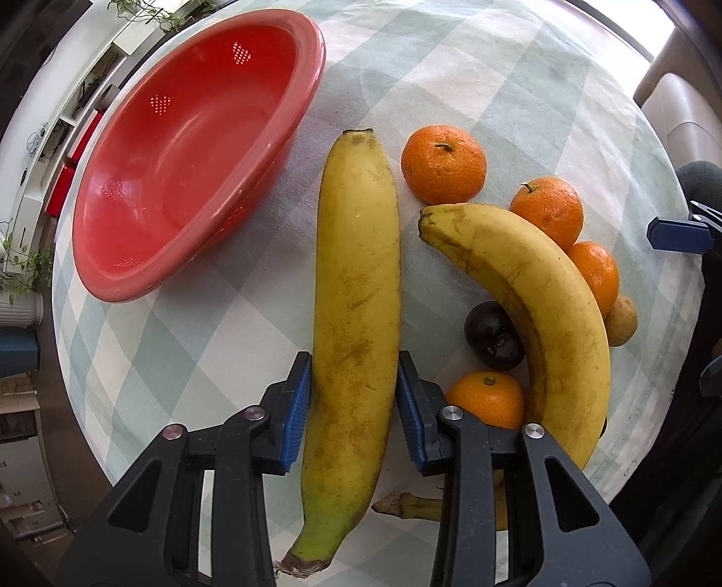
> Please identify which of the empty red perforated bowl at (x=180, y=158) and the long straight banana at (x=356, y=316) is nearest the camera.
long straight banana
